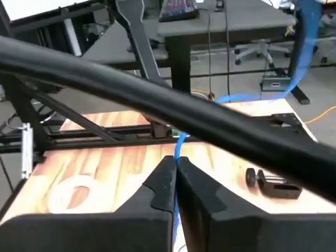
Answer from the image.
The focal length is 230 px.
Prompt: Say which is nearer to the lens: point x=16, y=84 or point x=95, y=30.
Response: That's point x=16, y=84.

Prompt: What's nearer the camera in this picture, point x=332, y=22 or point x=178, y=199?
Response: Point x=178, y=199, I think.

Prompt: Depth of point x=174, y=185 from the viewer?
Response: 0.076 m.

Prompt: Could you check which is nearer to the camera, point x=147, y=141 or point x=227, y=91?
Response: Point x=147, y=141, I think.

